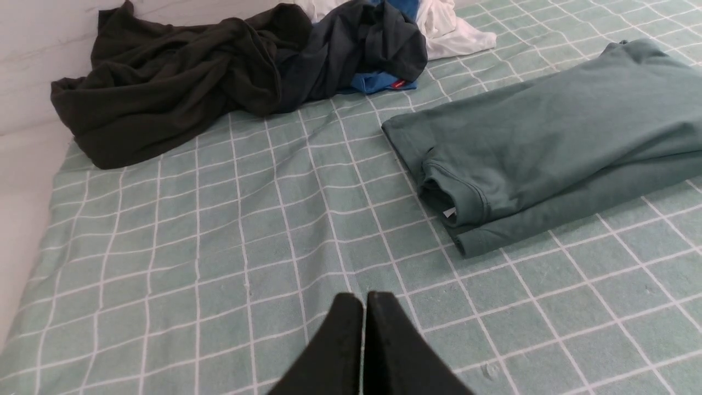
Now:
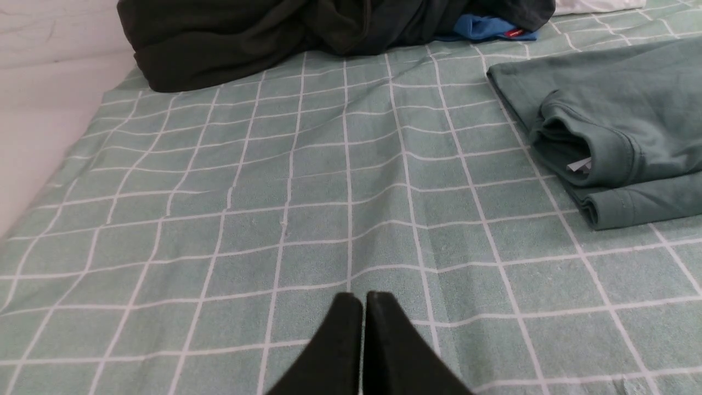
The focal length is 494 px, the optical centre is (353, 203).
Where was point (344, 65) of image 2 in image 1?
[266, 125]
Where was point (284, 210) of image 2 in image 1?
[245, 273]
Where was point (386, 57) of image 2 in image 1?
[299, 114]
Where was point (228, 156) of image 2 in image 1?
[185, 228]
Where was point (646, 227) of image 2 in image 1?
[498, 251]
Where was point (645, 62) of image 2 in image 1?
[491, 116]
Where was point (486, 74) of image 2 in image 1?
[381, 128]
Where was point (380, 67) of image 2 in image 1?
[296, 125]
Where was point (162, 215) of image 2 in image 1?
[146, 293]
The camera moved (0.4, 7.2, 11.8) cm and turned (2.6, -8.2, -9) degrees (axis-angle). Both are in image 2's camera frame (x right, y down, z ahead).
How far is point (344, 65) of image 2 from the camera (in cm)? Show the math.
In image 1: (266, 125)
Lens distortion: small
Without the rotation = (266, 125) rotated by (-2.6, 8.2, 9) degrees = (349, 142)
Parallax in y = 142 − 65 = 77 px
Pixels from centre = 142 − 203 = -61 px
Depth = (focal length × move down − pixels from centre × move ahead) / parallax = (494 × 7.2 − (-61) × 11.8) / 77 = (3556.8 − (-719.8)) / 77 = 4276.6 / 77 = 55.5 cm
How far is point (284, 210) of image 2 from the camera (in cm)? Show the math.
In image 1: (245, 273)
Lens distortion: small
Without the rotation = (245, 273) rotated by (-2.6, 8.2, 9) degrees = (305, 282)
Parallax in y = 282 − 210 = 72 px
Pixels from centre = 282 − 203 = 79 px
Depth = (focal length × move down − pixels from centre × move ahead) / parallax = (494 × 7.2 − 79 × 11.8) / 72 = (3556.8 − 932.2) / 72 = 2624.6 / 72 = 36.5 cm
